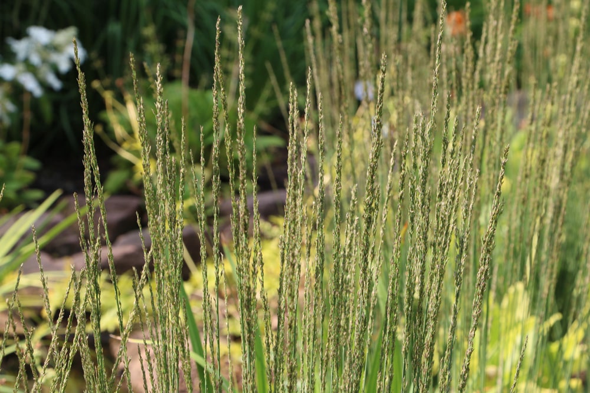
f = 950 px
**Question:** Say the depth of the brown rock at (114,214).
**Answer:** Close to 7.3ft.

